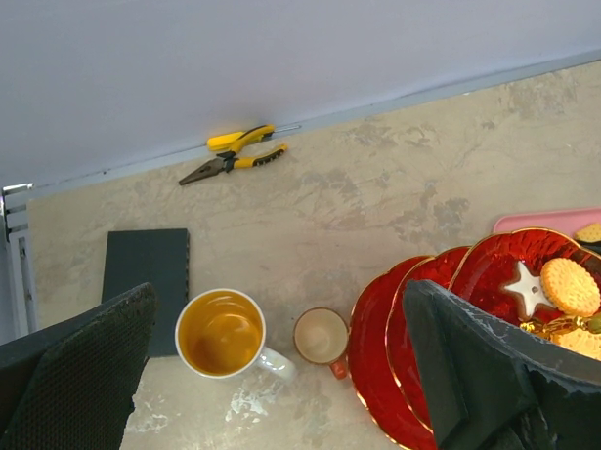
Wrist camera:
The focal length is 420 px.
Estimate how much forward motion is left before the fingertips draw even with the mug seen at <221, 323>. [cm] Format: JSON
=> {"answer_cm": 15.6}
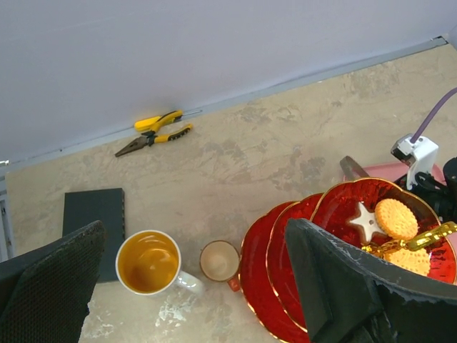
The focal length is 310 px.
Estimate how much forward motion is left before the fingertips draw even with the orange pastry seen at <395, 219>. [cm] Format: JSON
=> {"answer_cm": 10.5}
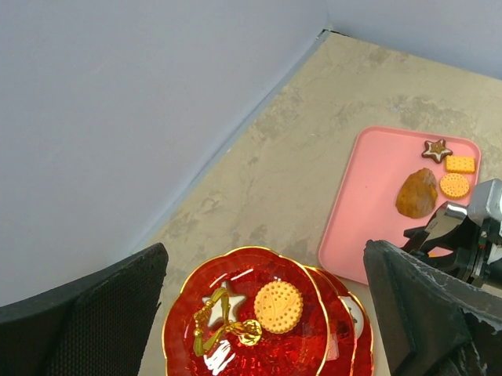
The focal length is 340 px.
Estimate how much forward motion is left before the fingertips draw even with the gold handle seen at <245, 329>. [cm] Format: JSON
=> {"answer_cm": 3.4}
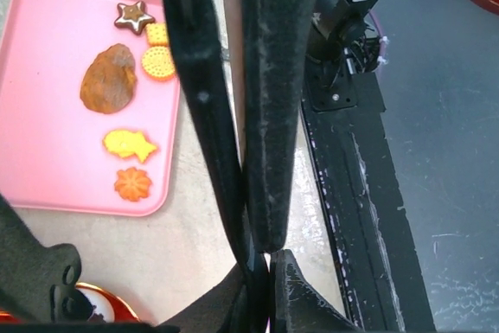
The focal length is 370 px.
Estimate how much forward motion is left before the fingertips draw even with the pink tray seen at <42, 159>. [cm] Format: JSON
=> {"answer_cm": 25.4}
